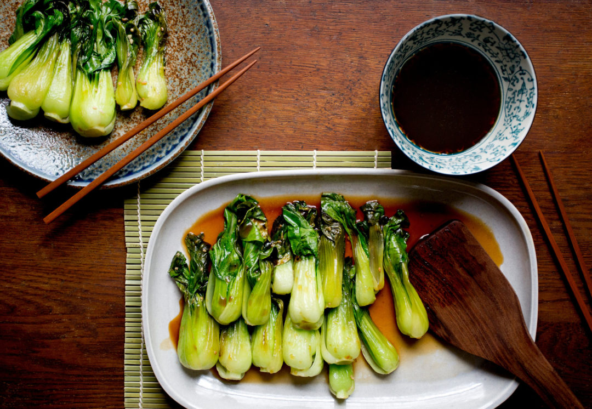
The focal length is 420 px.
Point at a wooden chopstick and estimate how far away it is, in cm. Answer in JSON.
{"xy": [138, 128], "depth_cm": 36.3}
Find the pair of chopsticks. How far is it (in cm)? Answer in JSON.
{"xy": [145, 144], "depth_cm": 36.3}
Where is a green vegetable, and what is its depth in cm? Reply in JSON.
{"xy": [194, 307], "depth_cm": 37.1}
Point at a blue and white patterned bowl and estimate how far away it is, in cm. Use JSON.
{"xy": [508, 79], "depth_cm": 35.5}
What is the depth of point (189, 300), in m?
0.37
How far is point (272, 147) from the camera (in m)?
0.40
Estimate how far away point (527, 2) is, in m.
0.40
